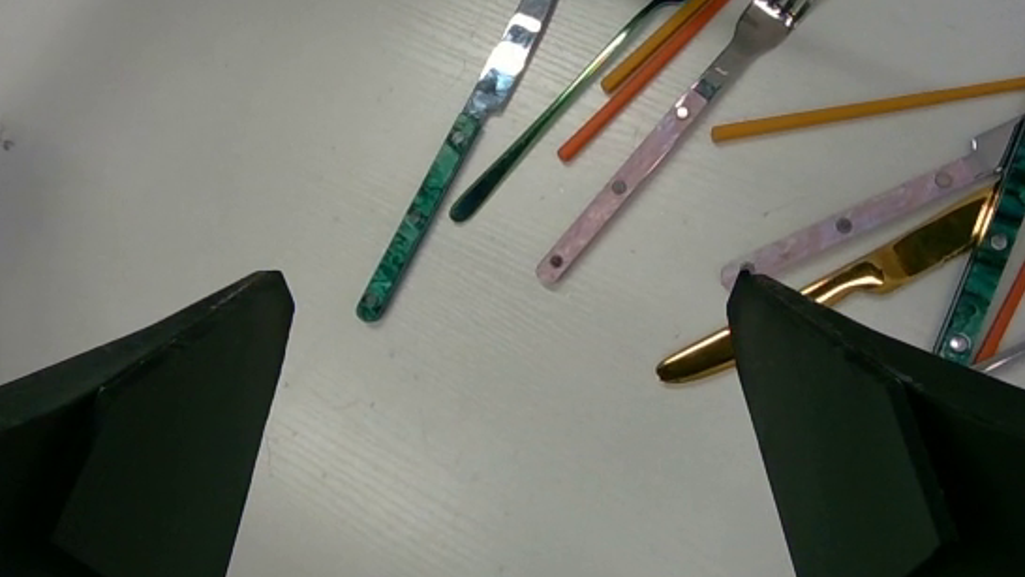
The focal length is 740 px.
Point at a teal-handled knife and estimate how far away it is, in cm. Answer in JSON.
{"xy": [507, 61], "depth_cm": 38.1}
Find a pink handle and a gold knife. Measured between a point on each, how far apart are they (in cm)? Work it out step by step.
Pink handle: at (879, 211), depth ≈ 32.0 cm
Gold knife: at (943, 239), depth ≈ 31.2 cm
Difference in the image plane ≈ 2.6 cm
Depth difference = 32.0 − 31.2 = 0.8 cm
Distance = √(difference in the image plane² + depth difference²) = √(2.6² + 0.8²) = 2.7 cm
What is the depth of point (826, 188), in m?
0.332
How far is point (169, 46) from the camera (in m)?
0.438
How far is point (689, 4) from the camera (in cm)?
36.3
